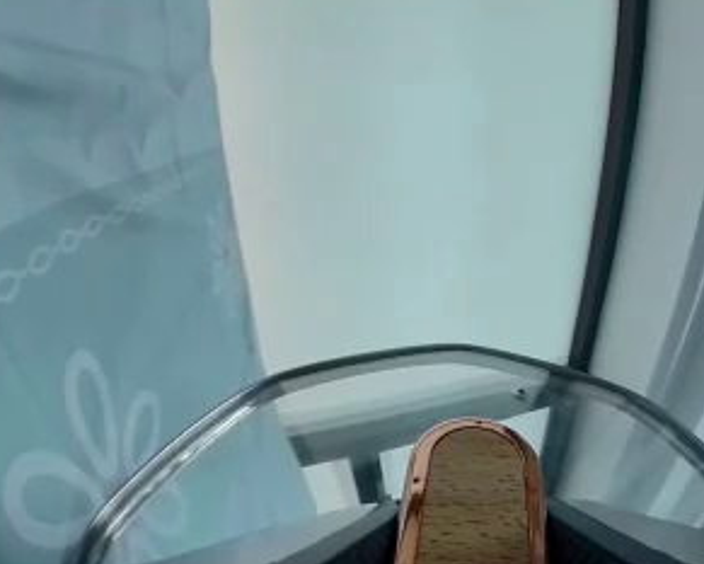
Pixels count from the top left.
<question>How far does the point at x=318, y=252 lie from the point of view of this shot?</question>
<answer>Estimated at 38.7 in.</answer>
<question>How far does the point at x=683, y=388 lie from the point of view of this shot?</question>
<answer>Estimated at 35.4 in.</answer>
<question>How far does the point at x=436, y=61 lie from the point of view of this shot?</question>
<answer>Estimated at 32.7 in.</answer>
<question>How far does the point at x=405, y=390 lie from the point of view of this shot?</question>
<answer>Estimated at 46.0 in.</answer>
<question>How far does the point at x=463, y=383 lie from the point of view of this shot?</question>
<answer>Estimated at 46.6 in.</answer>
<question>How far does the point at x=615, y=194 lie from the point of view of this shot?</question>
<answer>Estimated at 36.5 in.</answer>
